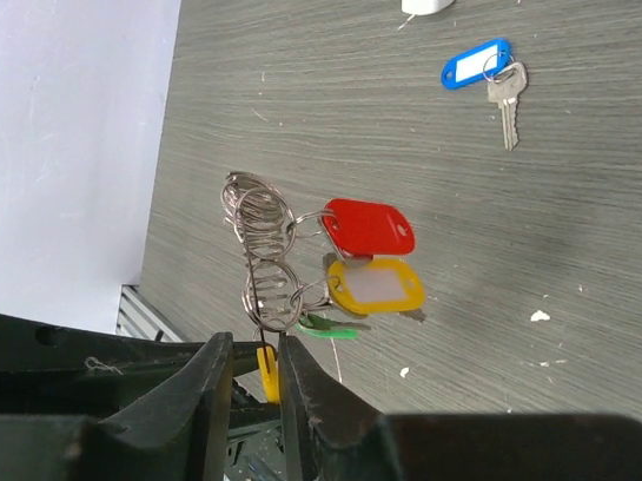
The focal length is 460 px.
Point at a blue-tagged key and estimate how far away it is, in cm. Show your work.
Pixel: (468, 67)
Edges: (442, 80), (511, 49)
Apparent size = sqrt((511 - 442)**2 + (80 - 49)**2) = 76 px
Actual size ~ 4.7 cm
Depth = focal length * actual size / apparent size = 460 * 4.7 / 76 = 28.4 cm
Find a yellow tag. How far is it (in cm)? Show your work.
Pixel: (265, 354)
Edges: (265, 348), (273, 402)
Apparent size = sqrt((273 - 265)**2 + (402 - 348)**2) = 55 px
Actual size ~ 1.9 cm
Depth = focal length * actual size / apparent size = 460 * 1.9 / 55 = 15.9 cm
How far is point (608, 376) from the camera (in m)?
0.25
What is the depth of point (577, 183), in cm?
26.0
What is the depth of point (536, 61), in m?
0.28
